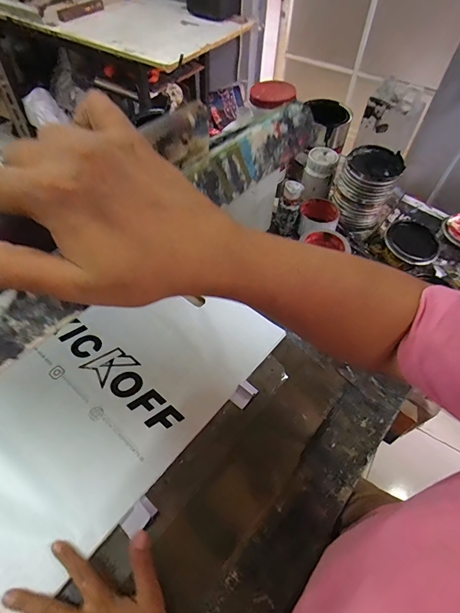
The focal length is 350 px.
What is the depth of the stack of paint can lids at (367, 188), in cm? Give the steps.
Opposite edges: (385, 147), (343, 229)
Actual size ≈ 18.1 cm
Size in pixels = sqrt((385 - 343)^2 + (229 - 147)^2) = 92 px
Distance from the camera = focal length * actual size / size in pixels = 350 * 18.1 / 92 = 68.9 cm
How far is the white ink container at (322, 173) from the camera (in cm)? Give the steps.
Opposite edges: (323, 146), (308, 200)
Actual size ≈ 11.6 cm
Size in pixels = sqrt((323 - 308)^2 + (200 - 146)^2) = 56 px
Distance from the camera = focal length * actual size / size in pixels = 350 * 11.6 / 56 = 72.5 cm
